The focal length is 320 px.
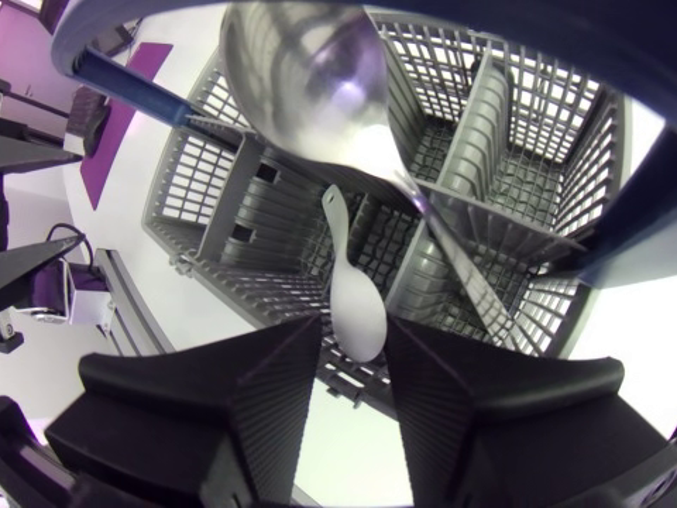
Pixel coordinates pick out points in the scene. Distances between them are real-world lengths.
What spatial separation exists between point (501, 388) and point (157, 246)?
1.353 feet

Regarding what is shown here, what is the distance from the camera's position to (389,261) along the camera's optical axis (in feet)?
0.76

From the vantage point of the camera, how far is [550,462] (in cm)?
2.7

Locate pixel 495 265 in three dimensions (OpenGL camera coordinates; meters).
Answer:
(0.105, -0.009, -0.197)

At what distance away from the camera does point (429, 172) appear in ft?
0.75

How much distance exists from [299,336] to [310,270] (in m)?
0.18

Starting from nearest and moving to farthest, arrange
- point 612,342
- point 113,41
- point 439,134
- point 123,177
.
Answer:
1. point 612,342
2. point 439,134
3. point 123,177
4. point 113,41

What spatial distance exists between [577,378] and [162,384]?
6.4 centimetres

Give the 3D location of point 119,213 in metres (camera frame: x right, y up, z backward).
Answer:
(-0.360, 0.060, -0.433)

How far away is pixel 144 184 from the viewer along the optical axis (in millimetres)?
399

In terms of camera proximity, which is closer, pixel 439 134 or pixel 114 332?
pixel 439 134

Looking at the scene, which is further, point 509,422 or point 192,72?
point 192,72

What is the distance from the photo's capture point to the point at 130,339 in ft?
1.05

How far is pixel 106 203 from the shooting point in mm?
468

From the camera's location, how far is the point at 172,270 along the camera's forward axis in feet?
1.12

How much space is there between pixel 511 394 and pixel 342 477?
0.26 m

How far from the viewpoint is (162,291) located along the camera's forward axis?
0.35 metres
